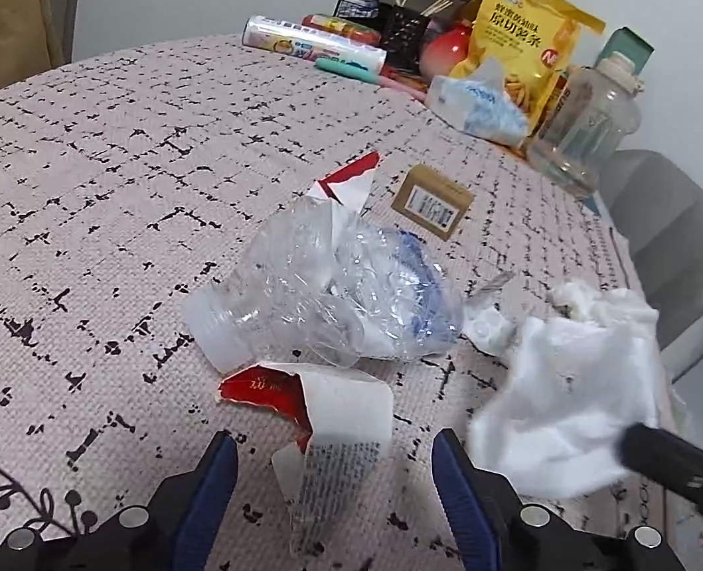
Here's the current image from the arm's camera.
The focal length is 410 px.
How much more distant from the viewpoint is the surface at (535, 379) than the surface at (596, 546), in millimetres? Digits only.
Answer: 76
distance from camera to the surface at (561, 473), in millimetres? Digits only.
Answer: 123
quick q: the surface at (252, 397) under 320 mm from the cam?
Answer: Yes
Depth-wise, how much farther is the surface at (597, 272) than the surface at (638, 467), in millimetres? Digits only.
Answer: 241
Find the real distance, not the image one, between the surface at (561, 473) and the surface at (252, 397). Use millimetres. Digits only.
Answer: 117
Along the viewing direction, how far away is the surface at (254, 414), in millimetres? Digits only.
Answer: 139
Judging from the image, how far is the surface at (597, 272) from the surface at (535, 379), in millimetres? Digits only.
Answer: 293
